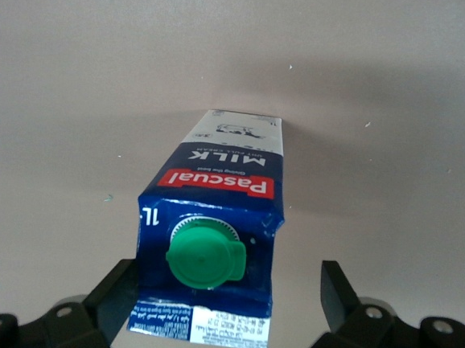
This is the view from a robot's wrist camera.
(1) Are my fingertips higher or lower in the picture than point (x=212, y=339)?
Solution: Higher
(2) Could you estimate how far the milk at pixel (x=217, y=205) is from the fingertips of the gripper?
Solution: Approx. 0.047 meters
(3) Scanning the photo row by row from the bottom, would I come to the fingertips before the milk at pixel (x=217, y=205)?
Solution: Yes
